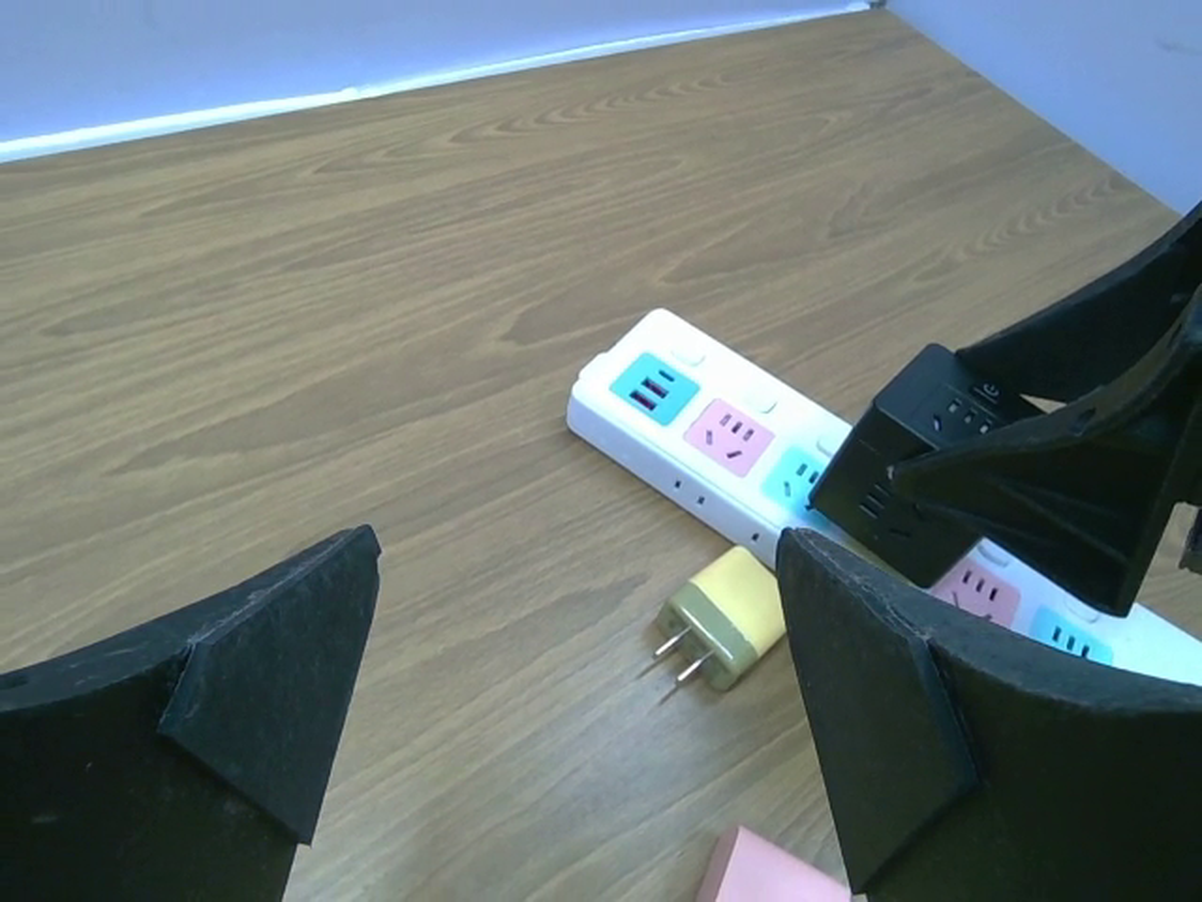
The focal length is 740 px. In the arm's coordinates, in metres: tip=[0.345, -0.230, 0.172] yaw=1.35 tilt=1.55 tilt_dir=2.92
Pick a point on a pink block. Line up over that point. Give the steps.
Pink block: pixel (754, 869)
Where the gripper would land: (531, 762)
Error right in the image ≈ 0.073 m
Error up in the image ≈ -0.038 m
Image right, in the arm's axes = (cos(yaw), sin(yaw)) = (cos(1.35), sin(1.35)) = (0.219, 0.976)
Image up, in the arm's axes = (-sin(yaw), cos(yaw)) = (-0.976, 0.219)
Move = error right × image right + error up × image up = 0.073 × (0.219, 0.976) + (-0.038) × (-0.976, 0.219) = (0.053, 0.063) m
Target = tip + move = (0.345, -0.230) + (0.053, 0.063) = (0.398, -0.167) m
Length of the move = √(0.053² + 0.063²) = 0.082 m
Lined up before moving (within 0.02 m)? 0.082 ≥ 0.02, so no
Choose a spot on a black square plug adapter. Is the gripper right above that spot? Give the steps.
Black square plug adapter: pixel (936, 404)
Where the gripper would land: (531, 762)
Error right in the image ≈ 0.132 m
Error up in the image ≈ 0.097 m
Image right, in the arm's axes = (cos(yaw), sin(yaw)) = (cos(1.35), sin(1.35)) = (0.219, 0.976)
Image up, in the arm's axes = (-sin(yaw), cos(yaw)) = (-0.976, 0.219)
Move = error right × image right + error up × image up = 0.132 × (0.219, 0.976) + 0.097 × (-0.976, 0.219) = (-0.066, 0.150) m
Target = tip + move = (0.345, -0.230) + (-0.066, 0.150) = (0.279, -0.080) m
Length of the move = √((-0.066)² + 0.150²) = 0.164 m
Lined up (within 0.02 m)? 0.164 ≥ 0.02, so no
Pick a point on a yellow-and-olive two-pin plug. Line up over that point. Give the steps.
Yellow-and-olive two-pin plug: pixel (724, 621)
Where the gripper would land: (531, 762)
Error right in the image ≈ 0.070 m
Error up in the image ≈ 0.048 m
Image right, in the arm's axes = (cos(yaw), sin(yaw)) = (cos(1.35), sin(1.35)) = (0.219, 0.976)
Image up, in the arm's axes = (-sin(yaw), cos(yaw)) = (-0.976, 0.219)
Move = error right × image right + error up × image up = 0.070 × (0.219, 0.976) + 0.048 × (-0.976, 0.219) = (-0.032, 0.079) m
Target = tip + move = (0.345, -0.230) + (-0.032, 0.079) = (0.313, -0.151) m
Length of the move = √((-0.032)² + 0.079²) = 0.085 m
Lined up before moving (within 0.02 m)? 0.085 ≥ 0.02, so no
